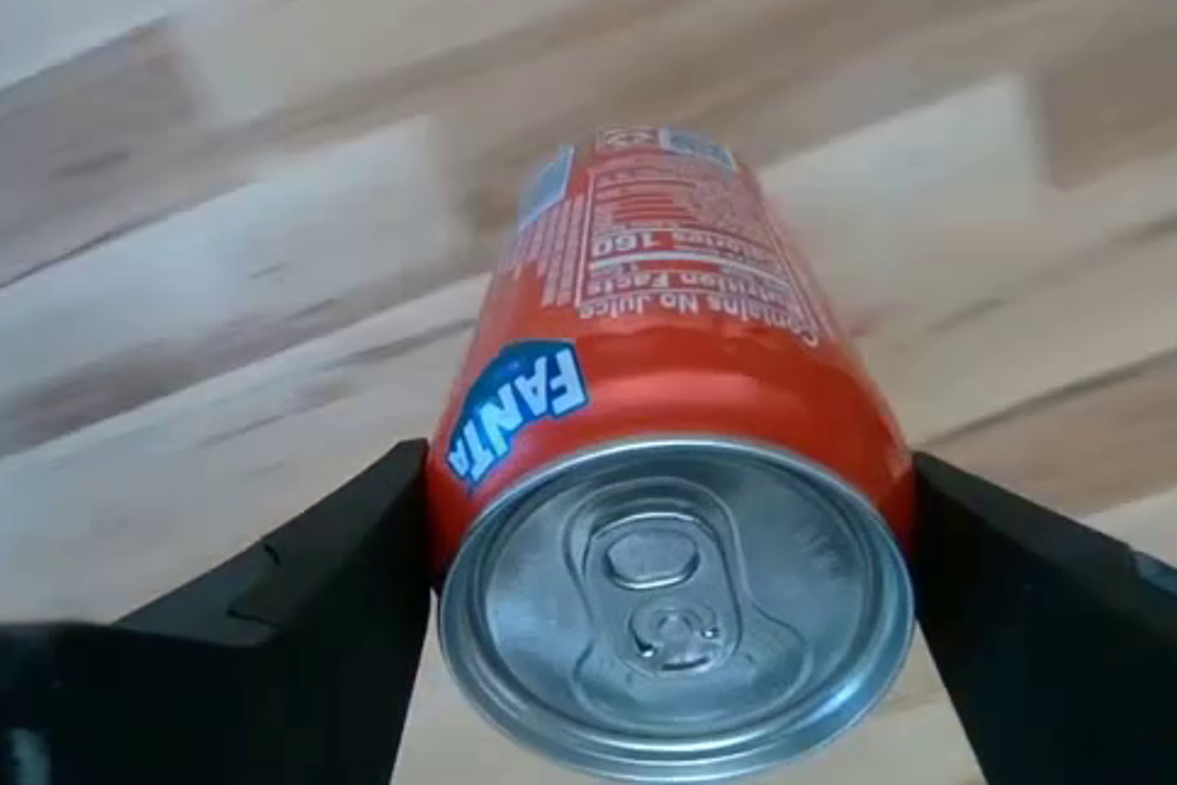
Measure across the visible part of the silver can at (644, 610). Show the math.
Actual size ~ 5.2 cm
Opposite edges: (441, 610), (913, 610)
Size in pixels = 913 - 441 = 472 px
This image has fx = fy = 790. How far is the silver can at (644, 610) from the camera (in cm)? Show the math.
Depth = focal length * actual size / size in pixels = 790 * 5.2 / 472 = 8.7 cm
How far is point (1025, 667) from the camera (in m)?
0.076
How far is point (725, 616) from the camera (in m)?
0.089
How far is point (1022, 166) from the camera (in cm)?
20.4
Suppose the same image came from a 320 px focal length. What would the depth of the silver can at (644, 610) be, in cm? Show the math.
Depth = focal length * actual size / size in pixels = 320 * 5.2 / 472 = 3.5 cm
